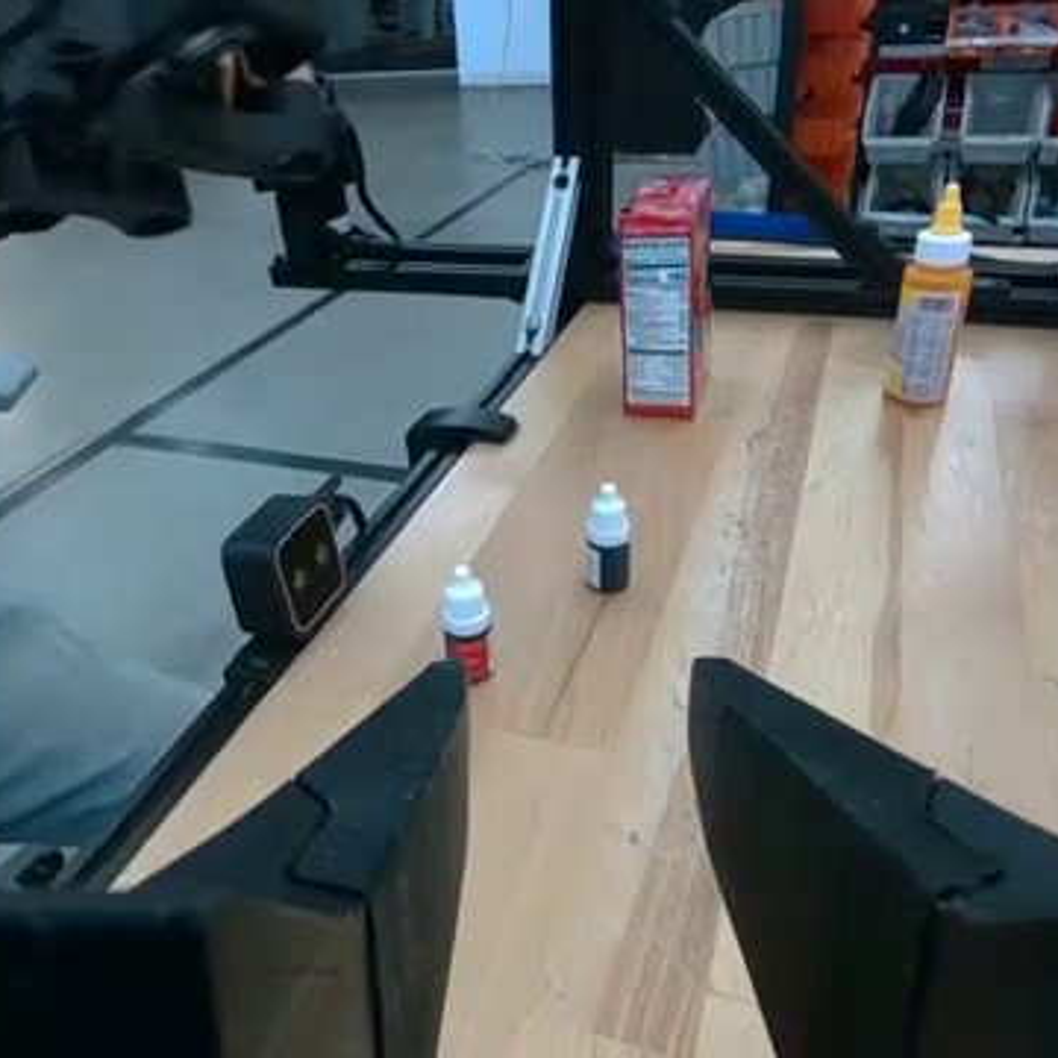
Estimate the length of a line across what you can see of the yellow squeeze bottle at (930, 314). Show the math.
Real size ≈ 12.1 cm
Opposite edges: (913, 405), (957, 183)
Size in the image = √((957 − 913)² + (405 − 183)²) = 226 px
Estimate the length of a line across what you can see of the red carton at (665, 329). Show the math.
Real size ≈ 13.0 cm
Opposite edges: (665, 180), (665, 415)
Size in the image = 415 − 180 = 235 px
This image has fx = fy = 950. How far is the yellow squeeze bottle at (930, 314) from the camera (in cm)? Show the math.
Distance = focal length × real size ÷ size in the image = 950 × 12.1 ÷ 226 = 50.9 cm
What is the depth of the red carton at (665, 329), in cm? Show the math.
Distance = focal length × real size ÷ size in the image = 950 × 13.0 ÷ 235 = 52.6 cm
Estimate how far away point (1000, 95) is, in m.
1.956
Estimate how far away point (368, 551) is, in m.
0.460
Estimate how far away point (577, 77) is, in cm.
65.7
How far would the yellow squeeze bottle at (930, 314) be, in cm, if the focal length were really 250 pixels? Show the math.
Distance = focal length × real size ÷ size in the image = 250 × 12.1 ÷ 226 = 13.4 cm
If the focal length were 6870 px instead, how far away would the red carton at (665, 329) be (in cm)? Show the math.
Distance = focal length × real size ÷ size in the image = 6870 × 13.0 ÷ 235 = 380.0 cm
